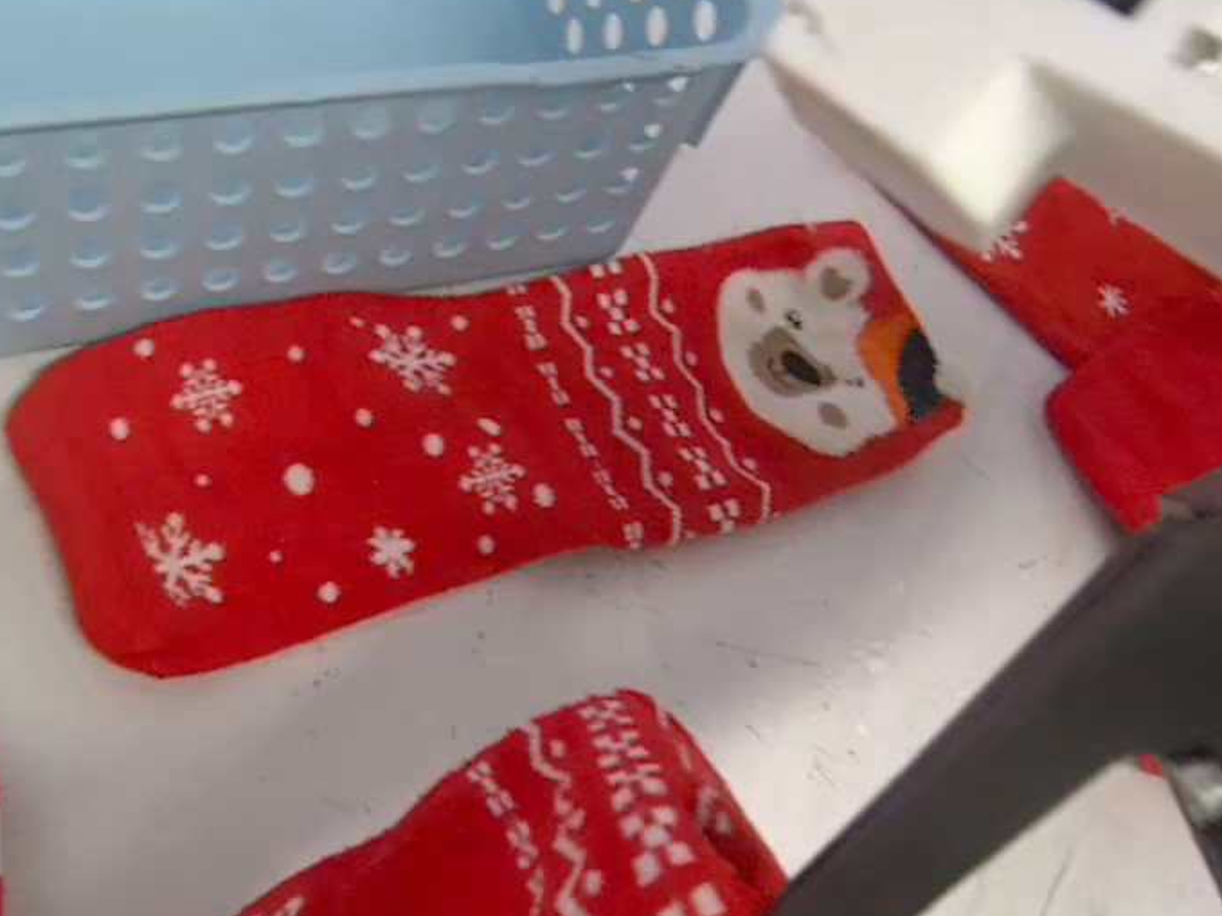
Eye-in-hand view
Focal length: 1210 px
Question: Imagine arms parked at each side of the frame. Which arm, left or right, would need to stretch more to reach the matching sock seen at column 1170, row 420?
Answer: left

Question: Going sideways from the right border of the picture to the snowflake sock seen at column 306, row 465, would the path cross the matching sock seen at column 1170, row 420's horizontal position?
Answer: yes

